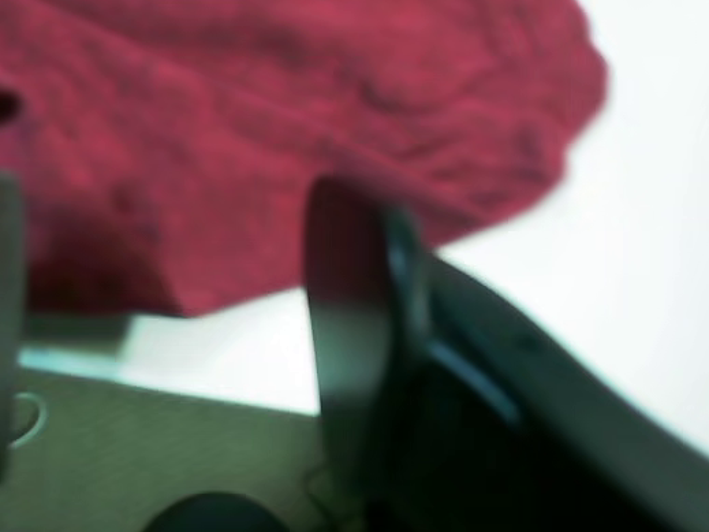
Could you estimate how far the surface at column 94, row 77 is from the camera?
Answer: About 5.6 inches.
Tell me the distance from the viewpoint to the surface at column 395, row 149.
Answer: About 6.6 inches.
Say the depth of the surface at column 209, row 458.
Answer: About 33.3 inches.
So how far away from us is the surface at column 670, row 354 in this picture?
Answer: About 7.7 inches.
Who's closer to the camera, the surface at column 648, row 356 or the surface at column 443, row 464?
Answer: The surface at column 443, row 464.
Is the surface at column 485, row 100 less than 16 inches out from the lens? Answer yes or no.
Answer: Yes.
